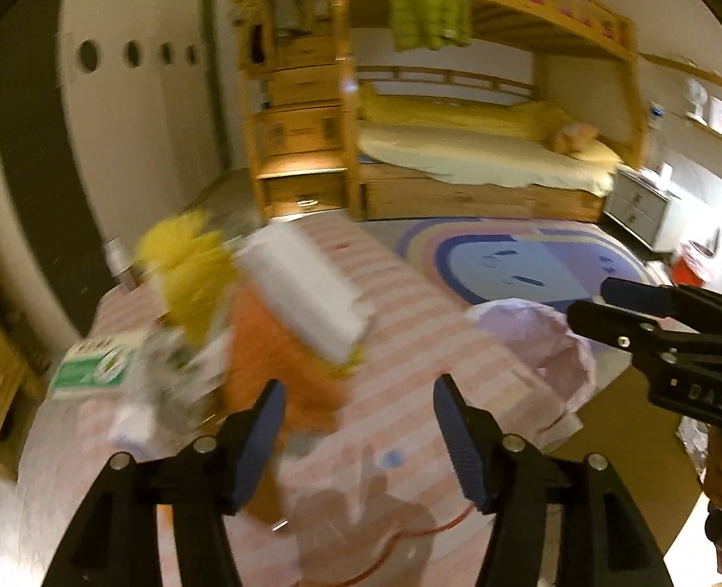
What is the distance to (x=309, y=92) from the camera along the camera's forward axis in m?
1.631

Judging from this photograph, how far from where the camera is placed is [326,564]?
13.5 centimetres

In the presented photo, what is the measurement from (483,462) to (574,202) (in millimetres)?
1890

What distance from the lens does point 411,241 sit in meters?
1.289

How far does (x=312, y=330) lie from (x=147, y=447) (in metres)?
0.149

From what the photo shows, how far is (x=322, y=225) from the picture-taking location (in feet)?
1.635

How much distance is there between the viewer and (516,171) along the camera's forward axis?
1305 mm

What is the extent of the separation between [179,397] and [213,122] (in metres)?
2.547

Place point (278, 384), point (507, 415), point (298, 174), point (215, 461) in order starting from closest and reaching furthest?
point (215, 461) < point (278, 384) < point (507, 415) < point (298, 174)

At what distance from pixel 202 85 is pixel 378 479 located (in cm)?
256.9

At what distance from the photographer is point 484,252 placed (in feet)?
3.988

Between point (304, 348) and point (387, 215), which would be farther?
point (387, 215)

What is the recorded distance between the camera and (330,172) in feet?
4.659

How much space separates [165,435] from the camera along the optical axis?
16.6 cm

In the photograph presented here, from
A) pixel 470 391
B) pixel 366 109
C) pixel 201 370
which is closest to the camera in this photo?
pixel 201 370

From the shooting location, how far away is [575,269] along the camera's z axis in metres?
1.118

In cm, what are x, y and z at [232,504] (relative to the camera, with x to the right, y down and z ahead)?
(-3.2, 5.1, 5.7)

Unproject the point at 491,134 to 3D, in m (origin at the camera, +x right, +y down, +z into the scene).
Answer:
(0.940, -1.161, 1.864)

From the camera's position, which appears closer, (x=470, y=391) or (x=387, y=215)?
(x=470, y=391)

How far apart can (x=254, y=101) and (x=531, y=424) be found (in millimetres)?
2839

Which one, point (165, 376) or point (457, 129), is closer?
point (165, 376)

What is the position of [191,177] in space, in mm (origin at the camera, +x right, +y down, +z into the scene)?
(-1134, -798, 1736)

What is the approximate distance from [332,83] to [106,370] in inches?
77.65
